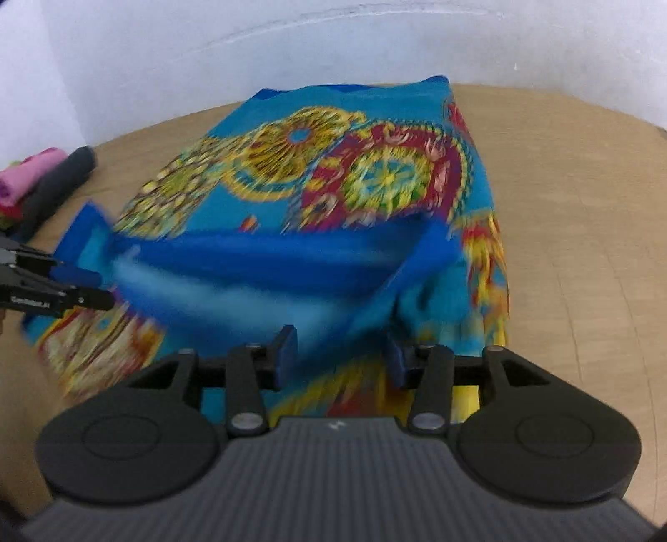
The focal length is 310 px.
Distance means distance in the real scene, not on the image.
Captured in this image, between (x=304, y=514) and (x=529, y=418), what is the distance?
52 millimetres

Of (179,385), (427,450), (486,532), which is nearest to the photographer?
(486,532)

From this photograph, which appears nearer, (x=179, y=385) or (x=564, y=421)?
(x=564, y=421)

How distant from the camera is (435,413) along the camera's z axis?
6.4 cm

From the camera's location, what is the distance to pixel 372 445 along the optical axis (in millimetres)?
55

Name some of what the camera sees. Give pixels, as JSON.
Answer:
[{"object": "white wall", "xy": [291, 42]}, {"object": "table", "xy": [584, 208]}]

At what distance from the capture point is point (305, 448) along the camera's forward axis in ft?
0.176

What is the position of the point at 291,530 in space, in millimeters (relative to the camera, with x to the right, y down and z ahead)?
(-7, 36, 35)

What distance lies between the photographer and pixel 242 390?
0.074m

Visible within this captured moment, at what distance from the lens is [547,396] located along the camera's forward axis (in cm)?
6.3

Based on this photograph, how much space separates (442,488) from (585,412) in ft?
0.146

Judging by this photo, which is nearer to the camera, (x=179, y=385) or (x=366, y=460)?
(x=366, y=460)

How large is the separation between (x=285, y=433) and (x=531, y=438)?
5.2 centimetres

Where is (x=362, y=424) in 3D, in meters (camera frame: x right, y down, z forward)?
(0.005, 0.029, 0.061)

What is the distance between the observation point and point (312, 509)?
0.130 ft

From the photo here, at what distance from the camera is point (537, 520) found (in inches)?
1.23

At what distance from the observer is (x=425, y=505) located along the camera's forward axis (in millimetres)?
39

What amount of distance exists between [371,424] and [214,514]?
0.037m
